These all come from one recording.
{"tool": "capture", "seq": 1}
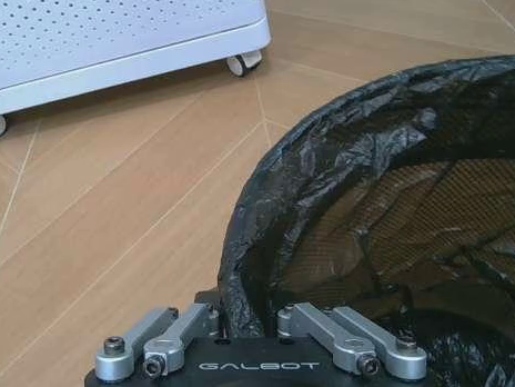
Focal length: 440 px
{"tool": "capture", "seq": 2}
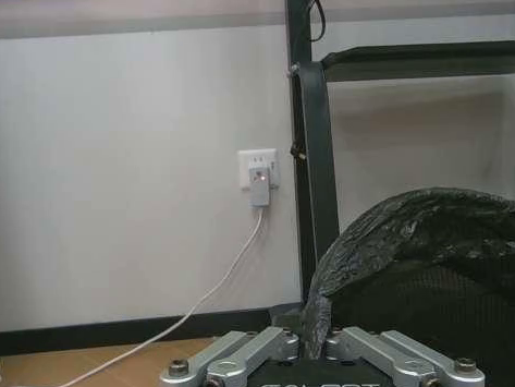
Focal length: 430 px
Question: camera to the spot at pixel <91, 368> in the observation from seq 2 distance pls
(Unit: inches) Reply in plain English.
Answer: Somewhere near 36.4 in.

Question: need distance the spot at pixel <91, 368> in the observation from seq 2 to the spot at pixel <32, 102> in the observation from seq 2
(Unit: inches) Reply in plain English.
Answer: About 22.7 in apart.

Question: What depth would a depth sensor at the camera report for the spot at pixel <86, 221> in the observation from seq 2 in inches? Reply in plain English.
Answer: 38.5 in or so.

